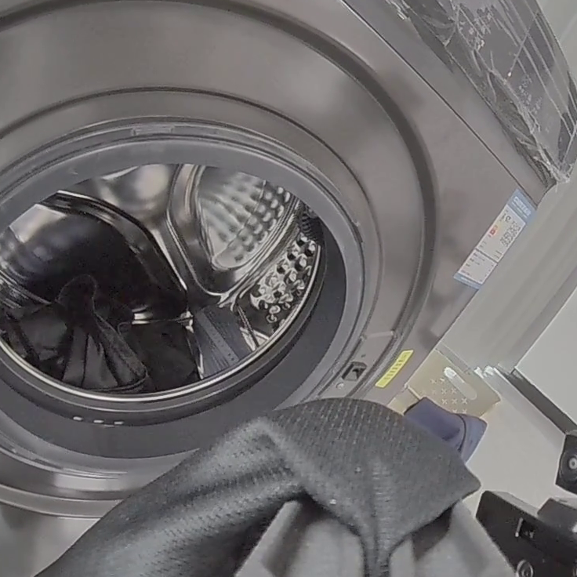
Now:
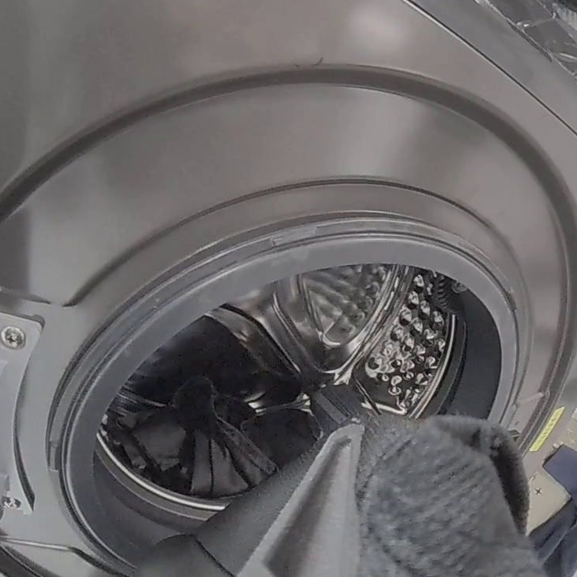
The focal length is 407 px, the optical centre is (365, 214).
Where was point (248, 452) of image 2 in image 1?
[121, 352]
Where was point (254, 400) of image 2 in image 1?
[140, 311]
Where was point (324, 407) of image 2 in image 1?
[204, 326]
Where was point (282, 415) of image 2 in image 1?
[162, 326]
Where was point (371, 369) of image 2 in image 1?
[255, 297]
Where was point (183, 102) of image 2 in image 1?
[79, 3]
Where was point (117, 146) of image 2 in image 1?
[22, 32]
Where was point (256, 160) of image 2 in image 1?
[133, 60]
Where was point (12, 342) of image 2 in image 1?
out of view
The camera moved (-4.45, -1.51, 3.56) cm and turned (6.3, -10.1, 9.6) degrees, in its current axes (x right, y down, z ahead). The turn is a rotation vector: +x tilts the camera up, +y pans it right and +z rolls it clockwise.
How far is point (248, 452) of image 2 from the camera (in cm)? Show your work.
In image 1: (121, 352)
Lens distortion: too large to triangulate
Depth by eye: about 39.0 cm
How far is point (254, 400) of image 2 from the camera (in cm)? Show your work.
In image 1: (140, 311)
Lens distortion: too large to triangulate
Depth by eye: about 54.5 cm
